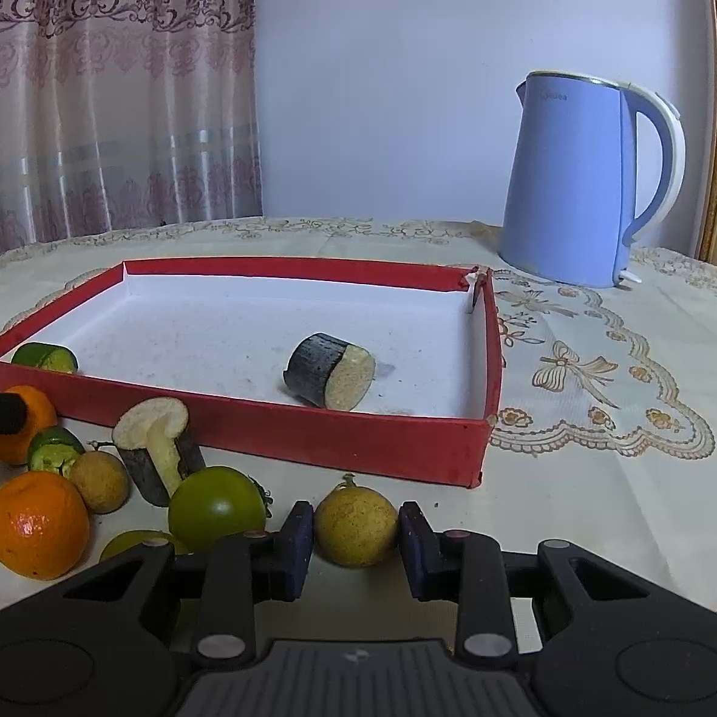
Which one is closer to the lens, the orange seen at <37, 521> or the blue kettle, in this image?
=> The orange
Width of the yellow fruit seen at <357, 527> greater than 1 centimetre?
=> Yes
